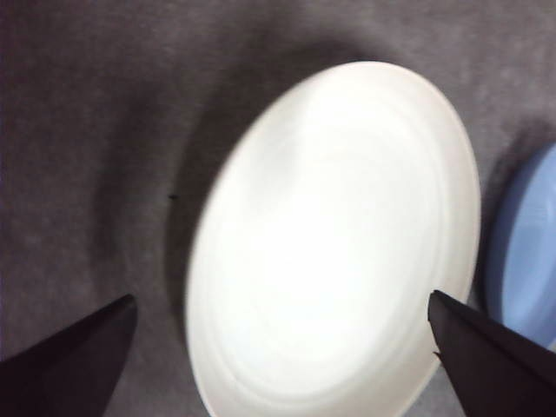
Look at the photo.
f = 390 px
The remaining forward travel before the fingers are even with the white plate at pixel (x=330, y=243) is 9 centimeters.
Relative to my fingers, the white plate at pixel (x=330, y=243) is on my right.
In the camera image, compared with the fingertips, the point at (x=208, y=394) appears lower.
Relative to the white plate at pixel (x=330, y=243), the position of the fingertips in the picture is lower.
